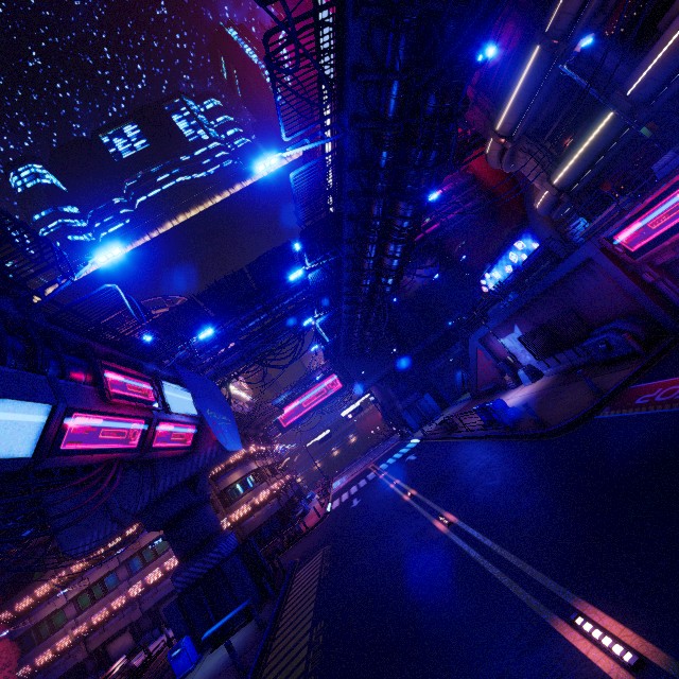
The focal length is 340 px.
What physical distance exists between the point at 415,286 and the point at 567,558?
41.3 m

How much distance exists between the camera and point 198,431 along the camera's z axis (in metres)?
18.7

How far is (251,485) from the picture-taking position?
34.5 m

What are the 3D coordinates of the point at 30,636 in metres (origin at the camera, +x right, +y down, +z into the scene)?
(-27.13, 26.01, 29.78)

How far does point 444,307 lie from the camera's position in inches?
1671

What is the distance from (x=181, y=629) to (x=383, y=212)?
72.7ft

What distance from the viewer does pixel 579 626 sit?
5156 mm

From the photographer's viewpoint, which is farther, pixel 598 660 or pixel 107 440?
pixel 107 440

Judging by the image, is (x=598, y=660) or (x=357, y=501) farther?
(x=357, y=501)

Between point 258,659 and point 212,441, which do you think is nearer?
point 258,659

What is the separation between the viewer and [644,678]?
13.3 feet

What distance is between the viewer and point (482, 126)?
73.3 feet

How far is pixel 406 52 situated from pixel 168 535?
2199 centimetres

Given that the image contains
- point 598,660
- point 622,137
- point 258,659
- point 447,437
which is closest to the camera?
point 598,660

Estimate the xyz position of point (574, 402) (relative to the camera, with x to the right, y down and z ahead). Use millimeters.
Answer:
(9236, 2481, 13344)

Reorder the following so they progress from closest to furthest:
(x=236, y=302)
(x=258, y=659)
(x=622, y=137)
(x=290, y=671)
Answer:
(x=290, y=671), (x=258, y=659), (x=622, y=137), (x=236, y=302)

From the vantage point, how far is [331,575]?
14.7 meters

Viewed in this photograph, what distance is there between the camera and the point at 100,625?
2972 centimetres

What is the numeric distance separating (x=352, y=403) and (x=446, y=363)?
12.9m

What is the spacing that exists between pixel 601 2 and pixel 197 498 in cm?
3010

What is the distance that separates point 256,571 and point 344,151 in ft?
70.0

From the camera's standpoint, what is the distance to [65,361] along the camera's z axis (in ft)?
35.3

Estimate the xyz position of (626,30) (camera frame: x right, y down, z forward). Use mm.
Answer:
(11900, -12824, 14078)
